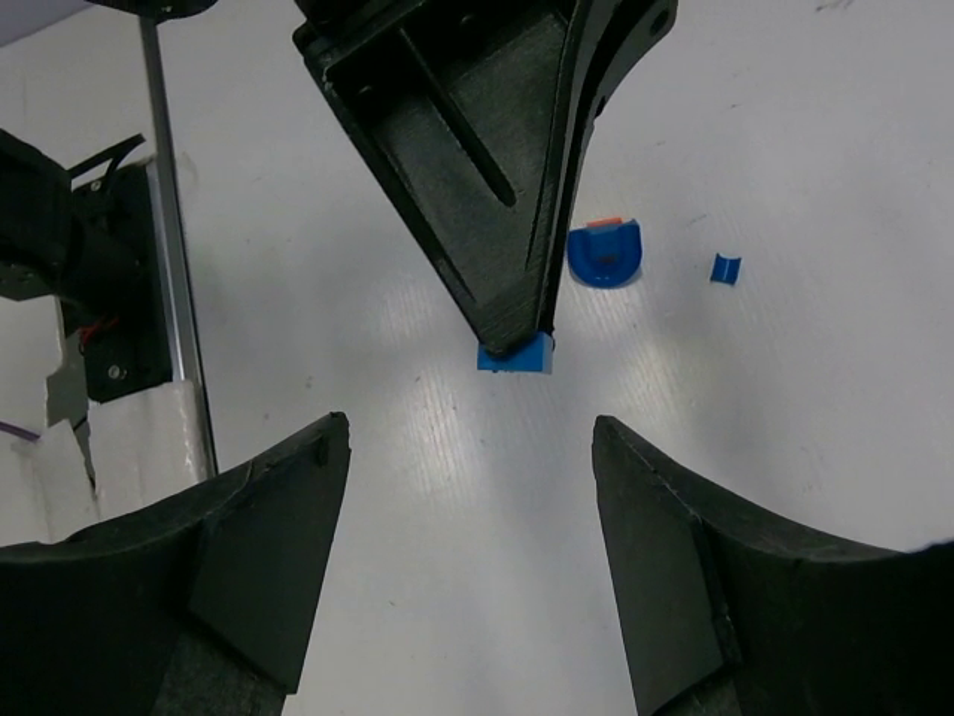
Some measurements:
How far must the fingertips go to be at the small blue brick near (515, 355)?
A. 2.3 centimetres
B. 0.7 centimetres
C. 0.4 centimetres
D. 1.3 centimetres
A
